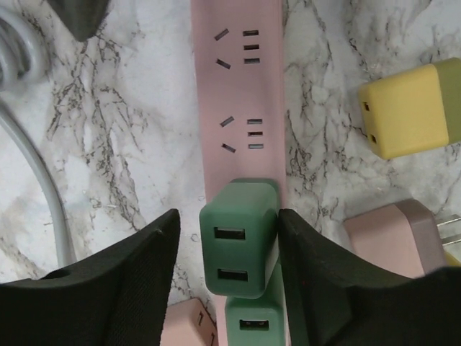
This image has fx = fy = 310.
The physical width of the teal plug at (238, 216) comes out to 0.031 m.
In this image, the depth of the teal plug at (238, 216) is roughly 0.117 m.
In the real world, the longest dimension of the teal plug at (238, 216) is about 0.052 m.
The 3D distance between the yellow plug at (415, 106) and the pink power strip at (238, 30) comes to 0.093 m.
